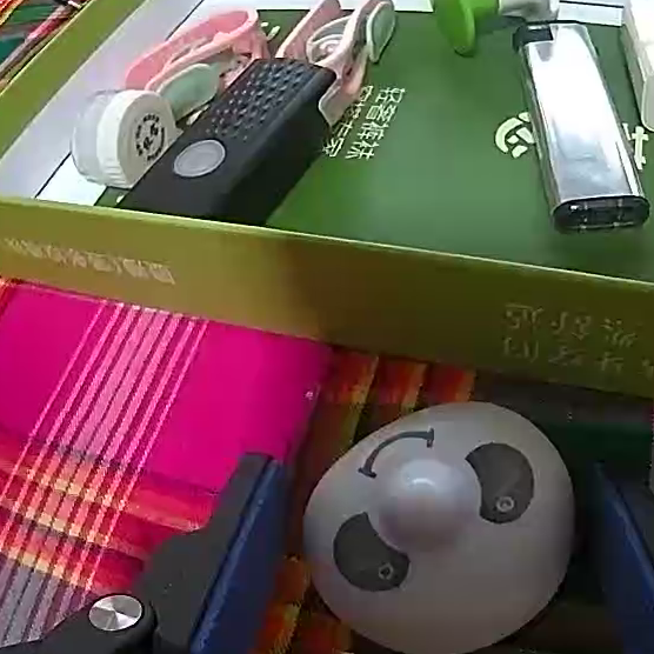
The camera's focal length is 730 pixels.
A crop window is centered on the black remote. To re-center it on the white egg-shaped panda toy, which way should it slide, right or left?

right

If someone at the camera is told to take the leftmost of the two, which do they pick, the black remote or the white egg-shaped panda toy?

the black remote

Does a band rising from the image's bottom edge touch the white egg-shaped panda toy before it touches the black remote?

yes

